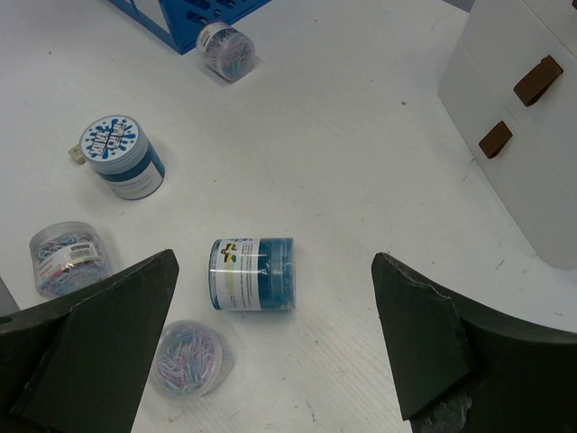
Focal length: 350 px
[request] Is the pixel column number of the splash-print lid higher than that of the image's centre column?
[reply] No
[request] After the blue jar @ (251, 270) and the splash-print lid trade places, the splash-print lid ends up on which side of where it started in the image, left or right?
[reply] Right
